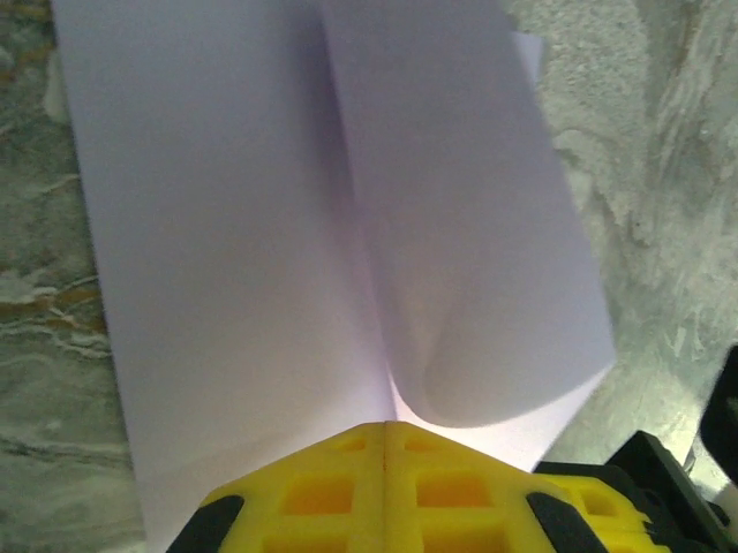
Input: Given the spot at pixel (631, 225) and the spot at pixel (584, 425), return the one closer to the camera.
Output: the spot at pixel (631, 225)
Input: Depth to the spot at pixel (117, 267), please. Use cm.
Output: 6.6 centimeters
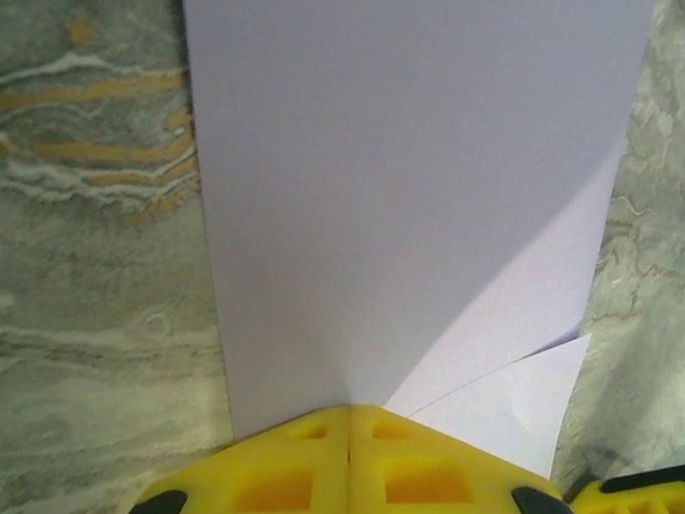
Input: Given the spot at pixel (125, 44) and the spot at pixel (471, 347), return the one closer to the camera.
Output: the spot at pixel (125, 44)
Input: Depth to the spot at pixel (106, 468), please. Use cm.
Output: 6.6 centimeters
